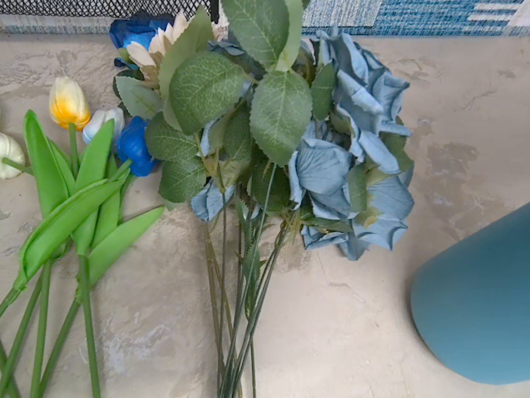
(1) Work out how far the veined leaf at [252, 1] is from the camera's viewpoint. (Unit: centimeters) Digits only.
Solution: 16.2
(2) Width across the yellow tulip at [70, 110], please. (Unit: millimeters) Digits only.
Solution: 32
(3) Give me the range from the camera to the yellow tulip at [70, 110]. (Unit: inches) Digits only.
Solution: 11.0
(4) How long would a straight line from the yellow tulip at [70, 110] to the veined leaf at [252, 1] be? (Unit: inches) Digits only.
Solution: 7.6
